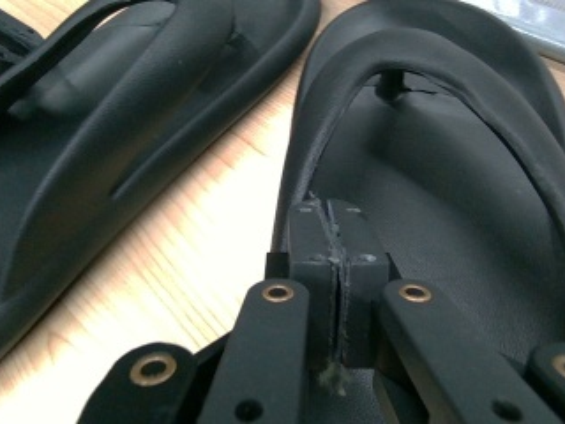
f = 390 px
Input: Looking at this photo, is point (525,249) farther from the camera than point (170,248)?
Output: Nope.
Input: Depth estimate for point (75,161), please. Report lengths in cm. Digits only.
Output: 14.6
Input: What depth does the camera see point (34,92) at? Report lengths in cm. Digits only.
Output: 20.4
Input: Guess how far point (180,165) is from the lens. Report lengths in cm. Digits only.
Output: 18.2
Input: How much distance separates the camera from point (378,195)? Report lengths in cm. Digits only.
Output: 16.5
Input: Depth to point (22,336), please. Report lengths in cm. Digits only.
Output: 17.6
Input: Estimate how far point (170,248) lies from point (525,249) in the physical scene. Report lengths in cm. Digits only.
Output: 14.4
